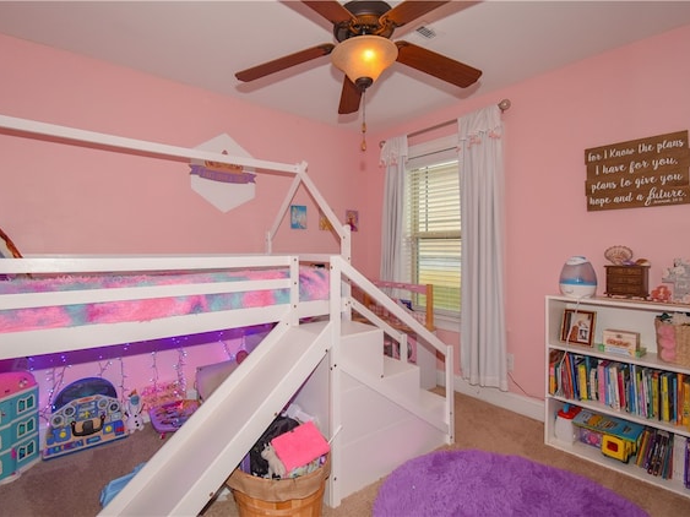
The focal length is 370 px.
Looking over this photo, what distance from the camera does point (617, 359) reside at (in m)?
2.32

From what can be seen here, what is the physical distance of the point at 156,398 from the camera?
2.81 metres

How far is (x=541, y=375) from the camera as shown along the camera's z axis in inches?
117

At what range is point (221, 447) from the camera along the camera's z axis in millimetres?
1508

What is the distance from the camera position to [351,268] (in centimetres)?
203

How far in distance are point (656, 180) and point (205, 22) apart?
2.97 m

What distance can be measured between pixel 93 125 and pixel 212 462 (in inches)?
97.3

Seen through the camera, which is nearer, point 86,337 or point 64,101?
point 86,337

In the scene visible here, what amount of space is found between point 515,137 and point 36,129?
3.24m

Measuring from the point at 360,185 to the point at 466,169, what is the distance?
4.47 feet

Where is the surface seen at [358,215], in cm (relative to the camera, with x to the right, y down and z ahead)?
(15, -51, 430)

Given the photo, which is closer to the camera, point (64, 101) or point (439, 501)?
point (439, 501)

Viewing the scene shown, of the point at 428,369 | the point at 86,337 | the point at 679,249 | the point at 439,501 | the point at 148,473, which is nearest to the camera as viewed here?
the point at 86,337

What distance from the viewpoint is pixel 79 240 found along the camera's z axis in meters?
2.54

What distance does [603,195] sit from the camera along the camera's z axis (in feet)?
8.58

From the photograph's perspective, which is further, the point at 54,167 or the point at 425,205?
the point at 425,205

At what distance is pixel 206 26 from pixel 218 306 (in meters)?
1.77

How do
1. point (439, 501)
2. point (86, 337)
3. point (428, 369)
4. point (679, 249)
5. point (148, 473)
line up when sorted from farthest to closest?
point (428, 369) > point (679, 249) > point (439, 501) > point (148, 473) > point (86, 337)

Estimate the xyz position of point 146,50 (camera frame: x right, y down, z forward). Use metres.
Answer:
(-1.38, -1.44, 2.47)

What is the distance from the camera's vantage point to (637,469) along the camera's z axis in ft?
7.47

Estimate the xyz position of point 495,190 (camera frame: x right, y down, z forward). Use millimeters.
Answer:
(1231, -559, 3073)

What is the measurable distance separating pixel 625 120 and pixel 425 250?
1859mm

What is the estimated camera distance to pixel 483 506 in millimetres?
1890
